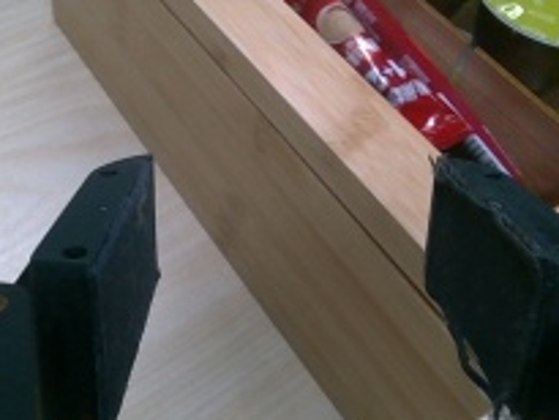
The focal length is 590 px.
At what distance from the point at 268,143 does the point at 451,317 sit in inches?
3.06

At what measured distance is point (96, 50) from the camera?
0.235 m

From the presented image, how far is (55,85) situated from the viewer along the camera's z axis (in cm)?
24.3

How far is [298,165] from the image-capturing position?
152 mm

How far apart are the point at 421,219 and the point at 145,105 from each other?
124mm

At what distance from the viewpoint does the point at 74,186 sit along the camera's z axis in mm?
218

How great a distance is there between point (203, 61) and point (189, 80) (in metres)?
0.013

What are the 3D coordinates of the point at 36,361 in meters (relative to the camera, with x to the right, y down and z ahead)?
(-0.025, 0.016, 0.060)

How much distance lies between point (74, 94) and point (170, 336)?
0.373ft

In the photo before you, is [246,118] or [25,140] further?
[25,140]

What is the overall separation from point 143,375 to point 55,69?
0.456 feet

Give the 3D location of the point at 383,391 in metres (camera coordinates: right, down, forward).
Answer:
(0.028, 0.049, 0.165)

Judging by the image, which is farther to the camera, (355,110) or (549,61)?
(549,61)

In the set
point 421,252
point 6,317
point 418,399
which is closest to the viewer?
point 6,317

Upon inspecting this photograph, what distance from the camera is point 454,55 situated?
193 millimetres

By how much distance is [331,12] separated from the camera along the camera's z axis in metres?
0.174

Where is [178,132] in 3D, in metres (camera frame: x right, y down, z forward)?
(-0.035, -0.027, 0.203)

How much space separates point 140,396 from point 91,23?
0.467 feet

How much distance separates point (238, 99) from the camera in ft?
0.531

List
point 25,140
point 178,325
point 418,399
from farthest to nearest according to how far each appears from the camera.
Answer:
1. point 25,140
2. point 178,325
3. point 418,399

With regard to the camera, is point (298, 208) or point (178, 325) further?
point (178, 325)

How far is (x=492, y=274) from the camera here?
0.276ft

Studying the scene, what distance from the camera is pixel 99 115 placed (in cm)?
23.9
